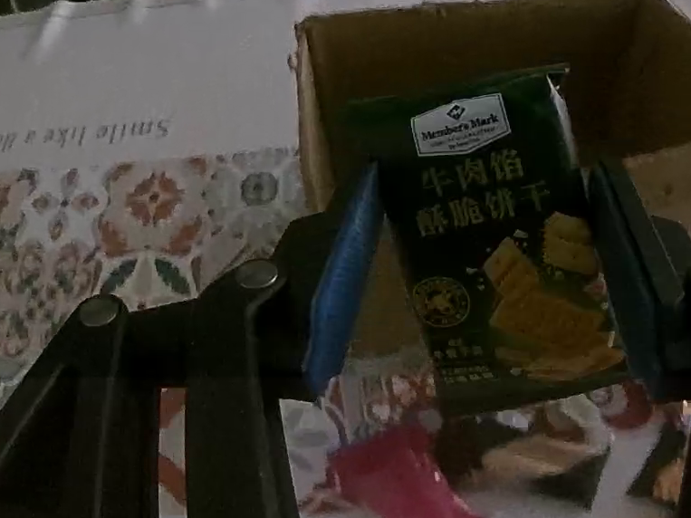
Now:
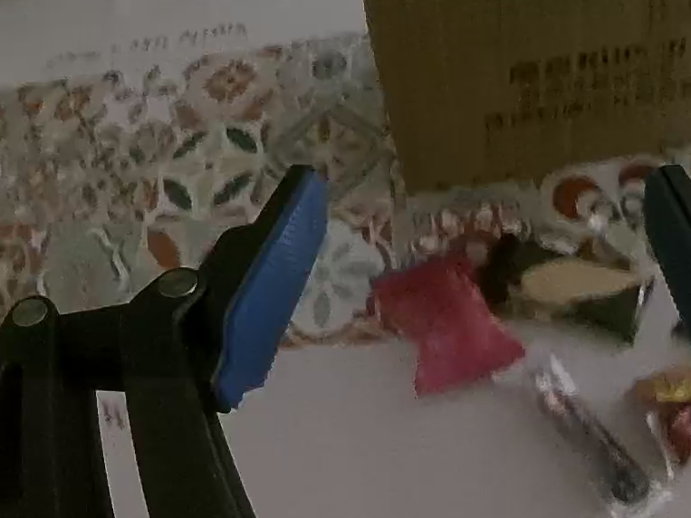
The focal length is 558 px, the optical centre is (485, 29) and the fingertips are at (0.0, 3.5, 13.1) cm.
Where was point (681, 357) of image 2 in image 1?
[635, 517]
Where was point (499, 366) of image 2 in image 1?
out of view
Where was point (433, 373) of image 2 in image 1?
out of view
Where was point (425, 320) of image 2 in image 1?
[387, 495]
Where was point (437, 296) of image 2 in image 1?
[398, 473]
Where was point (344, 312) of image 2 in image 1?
[305, 483]
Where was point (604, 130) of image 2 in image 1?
[556, 295]
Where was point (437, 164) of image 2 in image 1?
[384, 323]
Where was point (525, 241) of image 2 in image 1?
[482, 418]
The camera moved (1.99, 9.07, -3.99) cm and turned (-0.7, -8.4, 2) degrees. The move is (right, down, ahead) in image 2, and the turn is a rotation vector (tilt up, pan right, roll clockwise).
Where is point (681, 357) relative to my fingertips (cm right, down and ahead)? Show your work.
In image 1: (635, 517)
Lens distortion: too large to triangulate
Depth ≈ 23.5 cm
Right of the camera ≈ 10.0 cm
Down from the camera ≈ 16.6 cm
From the fingertips = (right, down, depth) − fingertips = (10.0, 16.6, 23.5) − (0.0, 3.5, 13.1) = (10.0, 13.1, 10.4) cm
Between the fingers? no
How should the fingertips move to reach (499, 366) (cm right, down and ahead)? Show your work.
In image 1: out of view, so can't triangulate
Depth ≈ 23.5 cm
Right of the camera ≈ 0.7 cm
Down from the camera ≈ 16.3 cm
From the fingertips = (right, down, depth) − fingertips = (0.7, 16.3, 23.5) − (0.0, 3.5, 13.1) = (0.7, 12.8, 10.4) cm
Between the fingers? no
